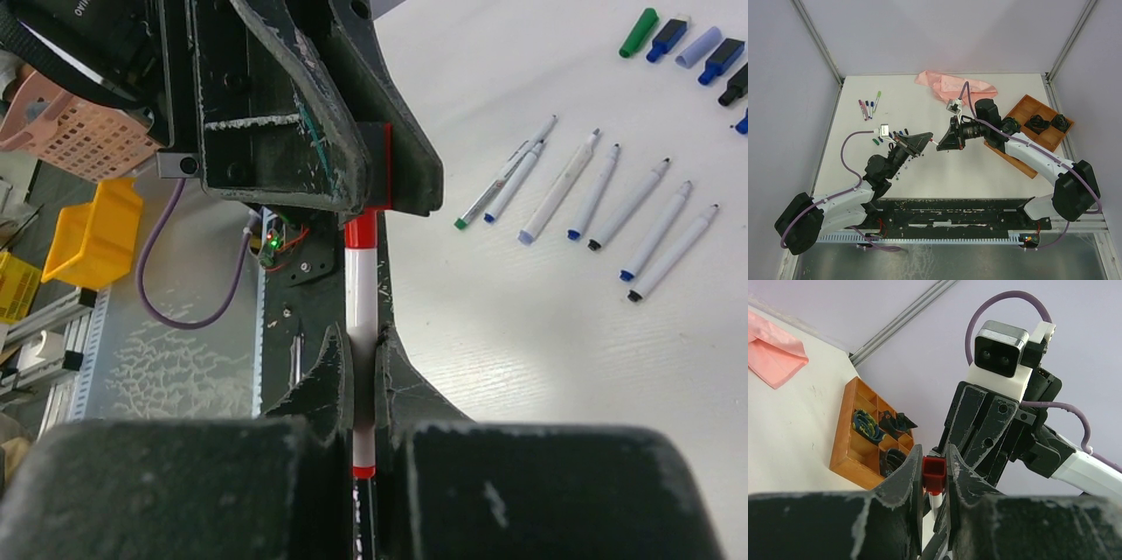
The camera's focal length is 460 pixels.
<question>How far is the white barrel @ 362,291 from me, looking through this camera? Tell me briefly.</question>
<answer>5.1 inches from the camera.</answer>
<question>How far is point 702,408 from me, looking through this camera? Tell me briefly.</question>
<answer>10.9 inches from the camera.</answer>
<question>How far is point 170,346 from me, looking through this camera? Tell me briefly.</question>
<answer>23.2 inches from the camera.</answer>
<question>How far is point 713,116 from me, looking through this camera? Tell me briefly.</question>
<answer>13.1 inches from the camera.</answer>
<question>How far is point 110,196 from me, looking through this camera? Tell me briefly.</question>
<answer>28.1 inches from the camera.</answer>
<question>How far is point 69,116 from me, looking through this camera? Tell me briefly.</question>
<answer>28.2 inches from the camera.</answer>
